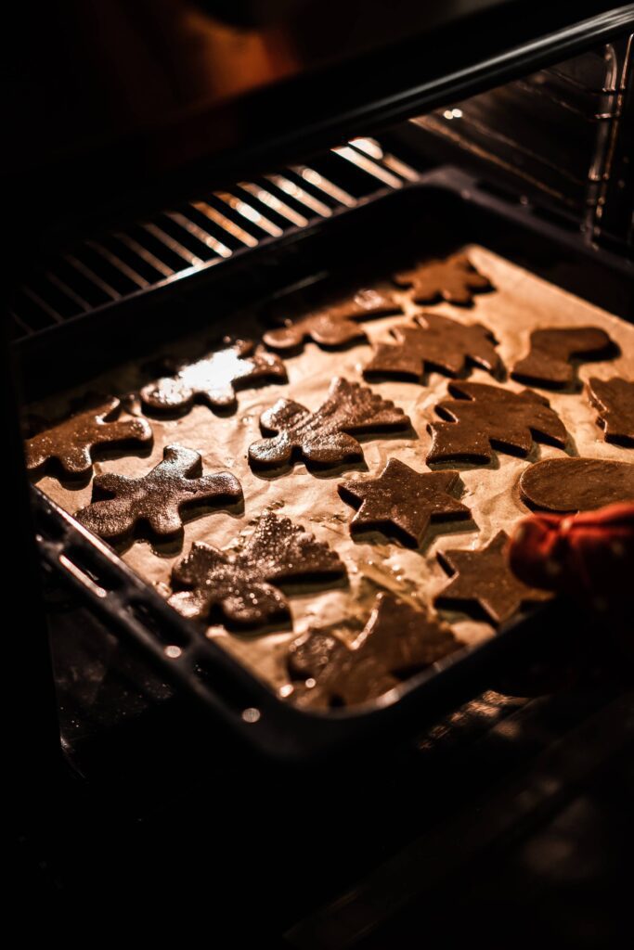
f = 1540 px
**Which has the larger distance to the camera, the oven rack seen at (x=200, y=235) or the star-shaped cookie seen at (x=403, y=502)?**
the oven rack

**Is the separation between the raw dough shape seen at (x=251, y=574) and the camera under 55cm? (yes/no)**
no

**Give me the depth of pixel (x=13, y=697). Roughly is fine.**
about 72cm

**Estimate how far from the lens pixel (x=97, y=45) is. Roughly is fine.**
about 65cm

